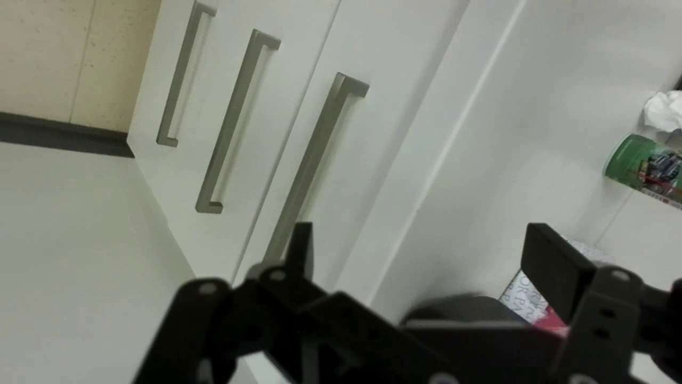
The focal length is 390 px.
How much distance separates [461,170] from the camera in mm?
308

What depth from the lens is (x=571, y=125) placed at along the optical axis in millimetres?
402

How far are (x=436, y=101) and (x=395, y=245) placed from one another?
114 mm

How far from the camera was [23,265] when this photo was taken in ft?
1.729

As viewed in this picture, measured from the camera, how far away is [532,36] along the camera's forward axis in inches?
10.85

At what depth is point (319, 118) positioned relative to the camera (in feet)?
1.221

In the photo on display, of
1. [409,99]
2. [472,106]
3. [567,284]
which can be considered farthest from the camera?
[409,99]

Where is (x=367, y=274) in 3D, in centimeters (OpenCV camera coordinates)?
(1.9, 6.7, 32.2)

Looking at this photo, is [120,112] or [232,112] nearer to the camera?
[232,112]

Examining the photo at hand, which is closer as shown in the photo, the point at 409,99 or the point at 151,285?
the point at 409,99

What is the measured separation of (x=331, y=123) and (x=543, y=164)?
224 millimetres

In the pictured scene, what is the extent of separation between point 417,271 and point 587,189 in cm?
34.5

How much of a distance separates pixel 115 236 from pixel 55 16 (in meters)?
0.541

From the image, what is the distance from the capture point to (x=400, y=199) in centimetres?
30.5

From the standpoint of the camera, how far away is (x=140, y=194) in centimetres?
82.1

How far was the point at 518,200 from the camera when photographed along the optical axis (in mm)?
412

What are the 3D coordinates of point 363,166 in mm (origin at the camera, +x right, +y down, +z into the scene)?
(18, -24, 363)

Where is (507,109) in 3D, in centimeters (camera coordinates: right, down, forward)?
(12.7, -6.5, 30.6)

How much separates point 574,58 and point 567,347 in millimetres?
330

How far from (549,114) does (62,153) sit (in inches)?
37.17

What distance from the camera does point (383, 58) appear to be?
14.20 inches

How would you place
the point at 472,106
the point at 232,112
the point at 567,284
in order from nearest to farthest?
the point at 567,284 < the point at 472,106 < the point at 232,112
